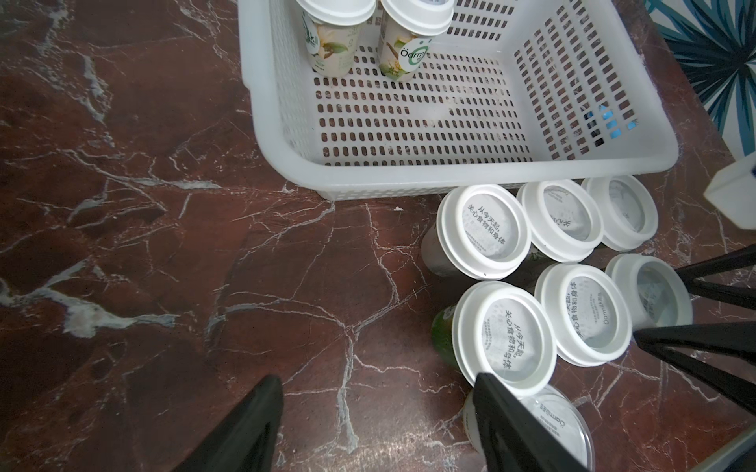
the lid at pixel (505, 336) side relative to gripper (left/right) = Right.
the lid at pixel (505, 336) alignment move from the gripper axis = 88mm to the right, 52mm down.
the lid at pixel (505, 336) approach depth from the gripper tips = 71mm.
